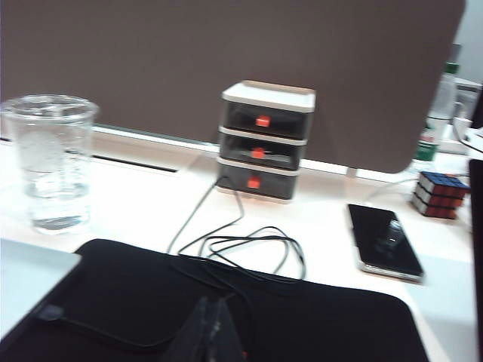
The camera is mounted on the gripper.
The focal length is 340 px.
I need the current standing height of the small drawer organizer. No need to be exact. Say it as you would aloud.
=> one hundred fifty-five millimetres
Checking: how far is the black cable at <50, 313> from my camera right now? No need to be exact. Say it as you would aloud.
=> two hundred eighty-one millimetres
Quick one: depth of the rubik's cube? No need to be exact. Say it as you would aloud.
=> five hundred thirty-eight millimetres
